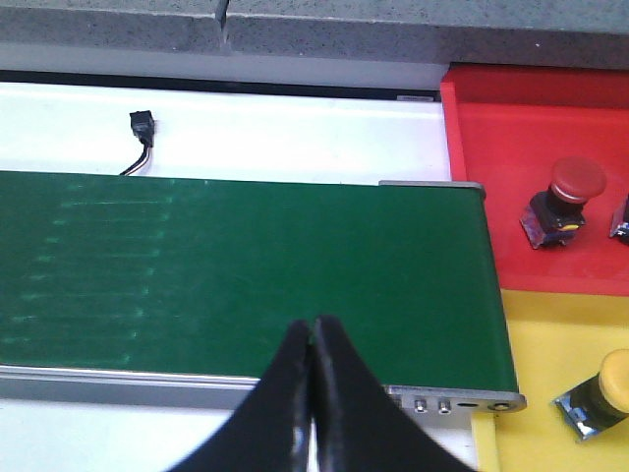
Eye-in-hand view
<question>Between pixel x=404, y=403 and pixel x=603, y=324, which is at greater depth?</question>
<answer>pixel x=603, y=324</answer>
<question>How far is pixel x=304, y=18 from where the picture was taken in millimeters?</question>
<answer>approximately 437 mm</answer>
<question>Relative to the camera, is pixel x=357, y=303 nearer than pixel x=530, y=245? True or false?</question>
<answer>true</answer>
